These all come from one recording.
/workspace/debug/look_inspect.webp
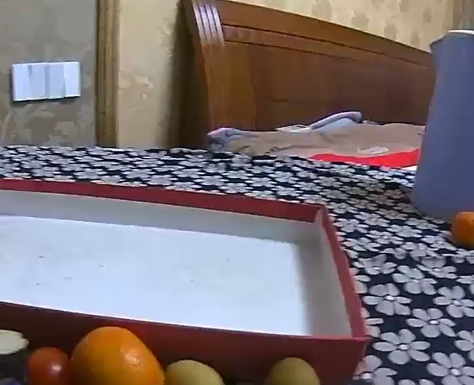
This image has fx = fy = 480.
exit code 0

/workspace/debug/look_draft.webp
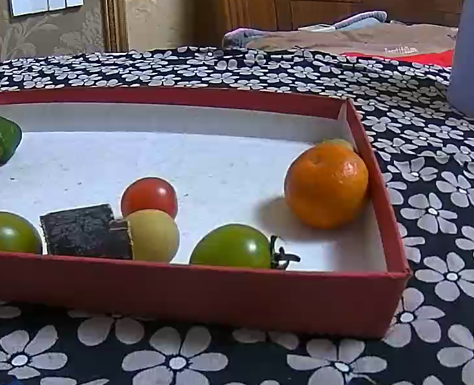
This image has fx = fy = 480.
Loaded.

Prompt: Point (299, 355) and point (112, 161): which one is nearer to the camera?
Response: point (299, 355)

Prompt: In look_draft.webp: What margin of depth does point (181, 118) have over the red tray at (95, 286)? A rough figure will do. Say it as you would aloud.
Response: seventeen centimetres

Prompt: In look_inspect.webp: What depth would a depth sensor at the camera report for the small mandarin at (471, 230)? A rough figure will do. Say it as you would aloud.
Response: forty-five centimetres

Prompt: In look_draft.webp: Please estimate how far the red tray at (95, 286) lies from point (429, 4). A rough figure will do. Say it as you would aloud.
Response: two hundred eight centimetres

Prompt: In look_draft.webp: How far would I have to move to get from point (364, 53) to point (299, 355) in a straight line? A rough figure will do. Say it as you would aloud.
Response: one hundred nine centimetres

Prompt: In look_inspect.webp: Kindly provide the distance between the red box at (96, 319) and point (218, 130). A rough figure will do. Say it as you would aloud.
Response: one hundred fifteen centimetres

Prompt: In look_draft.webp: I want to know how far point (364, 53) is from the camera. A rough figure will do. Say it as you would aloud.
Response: one hundred fourteen centimetres

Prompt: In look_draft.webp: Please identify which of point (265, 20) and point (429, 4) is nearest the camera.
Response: point (265, 20)

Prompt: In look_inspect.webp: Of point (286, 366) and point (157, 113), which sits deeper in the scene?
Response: point (157, 113)

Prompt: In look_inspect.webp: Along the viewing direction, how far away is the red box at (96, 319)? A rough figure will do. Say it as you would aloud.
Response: twenty-two centimetres

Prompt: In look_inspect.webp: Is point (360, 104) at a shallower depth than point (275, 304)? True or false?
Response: false

